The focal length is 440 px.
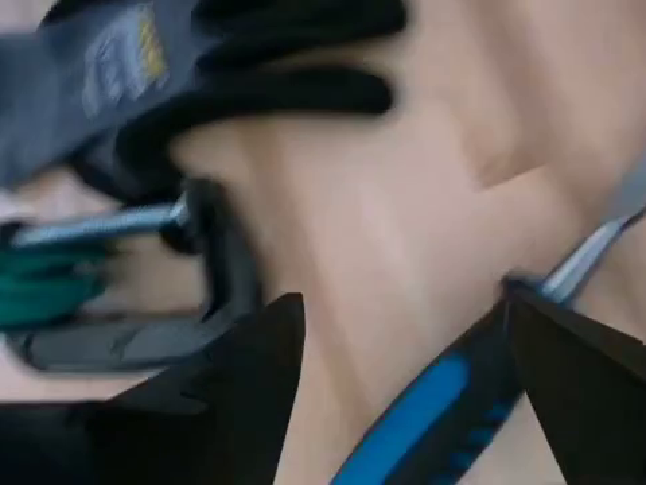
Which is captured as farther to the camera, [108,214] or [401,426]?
[108,214]

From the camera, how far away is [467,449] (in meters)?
0.14

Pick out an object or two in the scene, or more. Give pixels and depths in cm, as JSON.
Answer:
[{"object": "blue handle", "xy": [424, 410], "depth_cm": 14.2}]

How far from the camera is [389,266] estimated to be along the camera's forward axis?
17.9cm

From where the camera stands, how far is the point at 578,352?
2.84 inches

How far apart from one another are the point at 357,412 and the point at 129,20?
0.645ft

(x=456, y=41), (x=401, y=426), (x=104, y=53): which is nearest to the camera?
(x=401, y=426)

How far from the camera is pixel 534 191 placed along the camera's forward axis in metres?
0.16

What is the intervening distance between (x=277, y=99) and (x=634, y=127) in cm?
13.7

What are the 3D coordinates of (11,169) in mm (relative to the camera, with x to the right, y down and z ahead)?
(-154, -37, 230)

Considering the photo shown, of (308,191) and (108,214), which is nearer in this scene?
(308,191)

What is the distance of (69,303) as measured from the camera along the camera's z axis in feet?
0.73

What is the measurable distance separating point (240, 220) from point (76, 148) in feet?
0.29

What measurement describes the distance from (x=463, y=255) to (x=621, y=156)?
0.219 feet

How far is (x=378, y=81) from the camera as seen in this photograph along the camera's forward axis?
17.2 centimetres

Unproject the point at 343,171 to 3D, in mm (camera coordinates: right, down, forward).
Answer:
(9, -30, 185)

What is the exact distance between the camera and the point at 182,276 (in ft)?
0.69

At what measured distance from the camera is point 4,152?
228 millimetres
